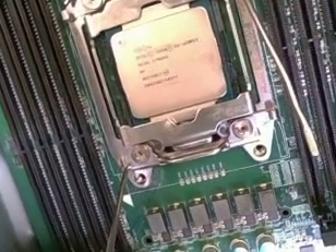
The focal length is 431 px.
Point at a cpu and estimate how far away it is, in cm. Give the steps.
Position in the image: (168, 58)
Edge pixels: (119, 74), (218, 48)
Apparent size = √((218 - 119)² + (74 - 48)²) = 102 px
Real size ≈ 4.3 cm
Distance = focal length · real size / apparent size = 431 · 4.3 / 102 = 18.2 cm
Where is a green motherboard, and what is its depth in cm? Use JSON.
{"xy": [236, 206], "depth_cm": 20.0}
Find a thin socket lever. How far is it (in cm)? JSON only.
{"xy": [280, 64], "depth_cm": 17.7}
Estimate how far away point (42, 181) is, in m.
0.212
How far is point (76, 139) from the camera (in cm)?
20.2
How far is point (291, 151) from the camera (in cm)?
19.1
